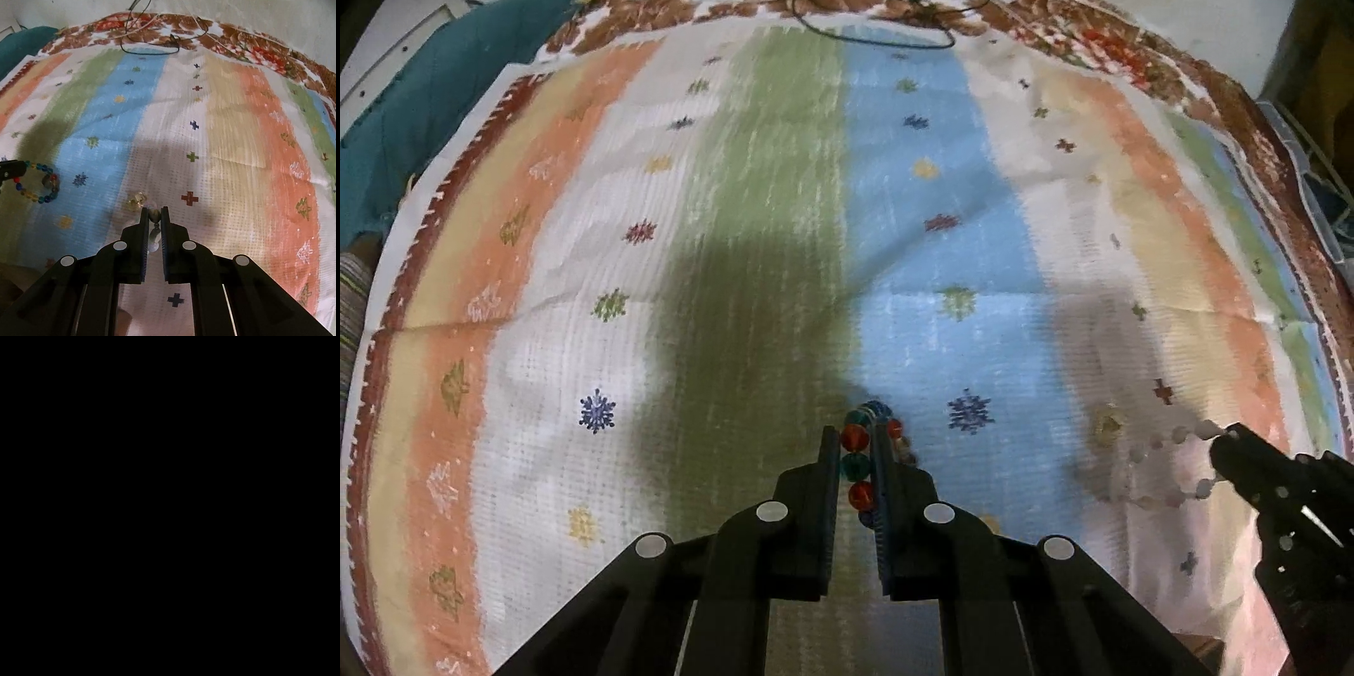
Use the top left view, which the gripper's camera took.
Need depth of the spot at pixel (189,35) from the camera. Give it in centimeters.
The camera is 49 centimeters from the spot at pixel (189,35).

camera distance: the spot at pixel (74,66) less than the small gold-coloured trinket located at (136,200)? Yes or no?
no

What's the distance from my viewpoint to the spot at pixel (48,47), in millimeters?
It's 475 millimeters away.

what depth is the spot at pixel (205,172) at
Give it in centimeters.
Roughly 21 centimeters from the viewpoint.

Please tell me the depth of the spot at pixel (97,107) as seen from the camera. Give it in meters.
Close to 0.27 meters.

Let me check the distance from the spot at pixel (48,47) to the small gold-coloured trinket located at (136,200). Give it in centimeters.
Around 82 centimeters.

